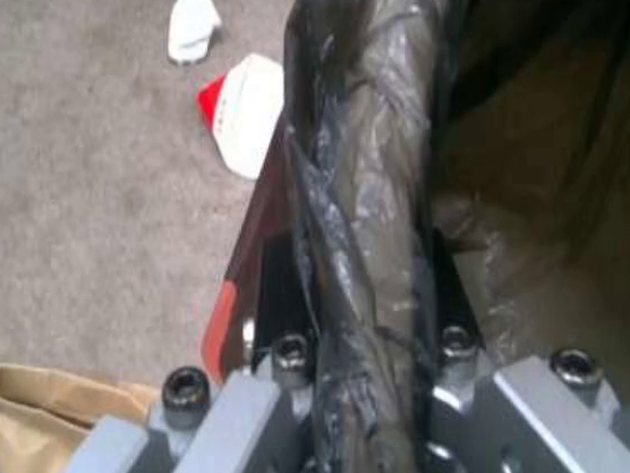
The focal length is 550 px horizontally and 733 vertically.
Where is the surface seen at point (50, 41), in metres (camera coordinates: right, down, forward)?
(-0.320, -0.177, 0.655)

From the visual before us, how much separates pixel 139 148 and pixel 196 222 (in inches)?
3.90

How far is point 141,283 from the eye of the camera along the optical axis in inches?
19.52

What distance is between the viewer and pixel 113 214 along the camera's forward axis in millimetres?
526

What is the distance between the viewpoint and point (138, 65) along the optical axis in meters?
0.659

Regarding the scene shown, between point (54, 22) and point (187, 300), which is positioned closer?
point (187, 300)

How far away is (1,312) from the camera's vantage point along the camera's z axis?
1.481ft

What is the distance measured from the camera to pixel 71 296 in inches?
18.63

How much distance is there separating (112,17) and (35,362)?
39.5 centimetres

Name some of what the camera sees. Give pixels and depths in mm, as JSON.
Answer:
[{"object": "brown bag", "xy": [54, 420], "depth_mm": 393}]

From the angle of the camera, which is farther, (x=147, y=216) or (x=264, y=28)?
(x=264, y=28)

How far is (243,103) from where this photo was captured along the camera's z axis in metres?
0.592

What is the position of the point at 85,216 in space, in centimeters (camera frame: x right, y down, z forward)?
(-21.7, -1.4, 52.0)

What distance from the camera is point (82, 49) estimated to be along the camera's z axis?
656 millimetres

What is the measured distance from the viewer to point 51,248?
1.619 ft

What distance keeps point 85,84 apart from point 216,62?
0.158 metres

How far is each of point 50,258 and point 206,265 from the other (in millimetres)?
137
